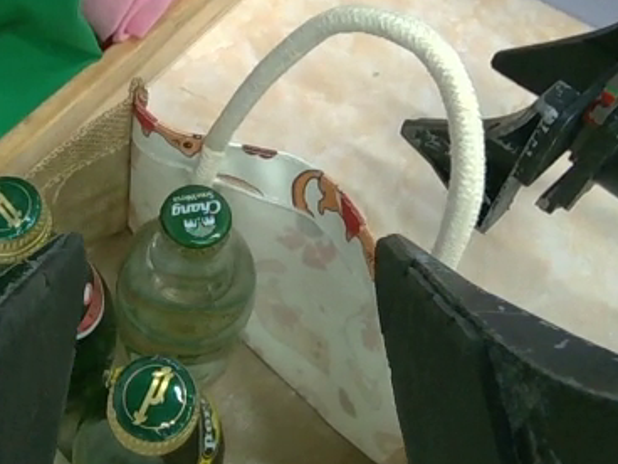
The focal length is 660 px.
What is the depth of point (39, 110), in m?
0.401
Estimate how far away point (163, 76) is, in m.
0.488
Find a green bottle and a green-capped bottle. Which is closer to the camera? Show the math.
Green bottle: at (7, 217), depth ≈ 21.7 cm
Green-capped bottle: at (187, 279), depth ≈ 26.4 cm
Depths: 21.7 < 26.4
Closer to the camera: green bottle
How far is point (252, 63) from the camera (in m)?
0.503
